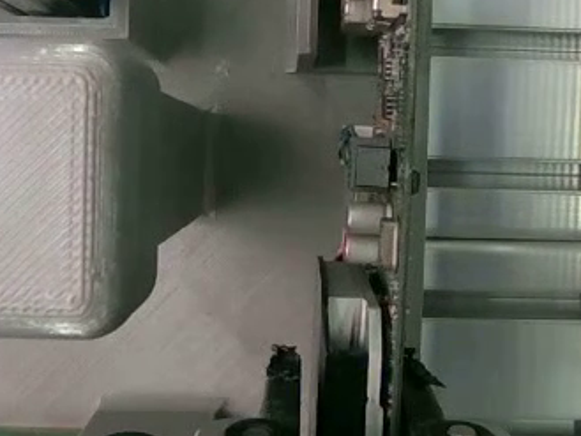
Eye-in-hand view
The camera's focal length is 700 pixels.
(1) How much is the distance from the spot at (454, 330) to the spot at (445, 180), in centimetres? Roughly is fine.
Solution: Approximately 5 cm.
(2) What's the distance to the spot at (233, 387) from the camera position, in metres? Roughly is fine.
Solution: 0.21 m.
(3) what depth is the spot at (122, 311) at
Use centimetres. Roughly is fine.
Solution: The depth is 7 cm.
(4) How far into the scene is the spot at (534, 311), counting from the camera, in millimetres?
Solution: Close to 213 mm.
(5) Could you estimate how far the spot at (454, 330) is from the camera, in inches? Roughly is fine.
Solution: It's about 8 in away.
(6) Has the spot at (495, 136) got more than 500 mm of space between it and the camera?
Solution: nope
